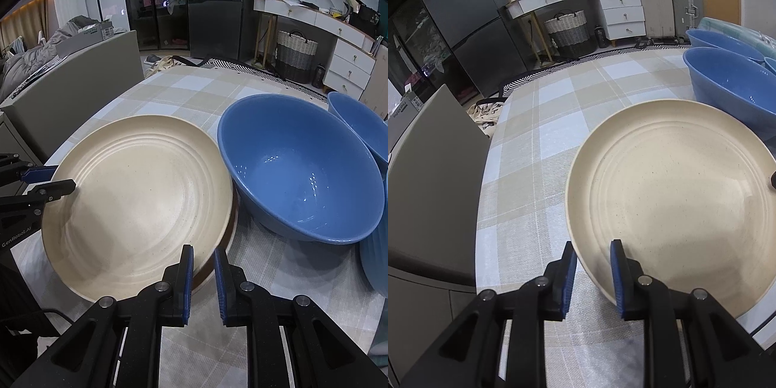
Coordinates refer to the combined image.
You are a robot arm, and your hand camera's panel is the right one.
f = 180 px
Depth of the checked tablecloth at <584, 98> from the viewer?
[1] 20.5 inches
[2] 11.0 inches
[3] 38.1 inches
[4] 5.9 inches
2
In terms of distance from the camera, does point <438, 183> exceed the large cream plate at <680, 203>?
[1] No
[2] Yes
2
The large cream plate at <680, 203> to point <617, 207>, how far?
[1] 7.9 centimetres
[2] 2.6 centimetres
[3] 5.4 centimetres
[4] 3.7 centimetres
3
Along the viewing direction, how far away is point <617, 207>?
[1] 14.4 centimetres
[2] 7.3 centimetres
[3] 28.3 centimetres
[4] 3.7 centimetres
1
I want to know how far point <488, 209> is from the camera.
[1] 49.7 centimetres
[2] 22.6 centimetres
2
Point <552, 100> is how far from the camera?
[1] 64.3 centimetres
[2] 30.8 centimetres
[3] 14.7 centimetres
2
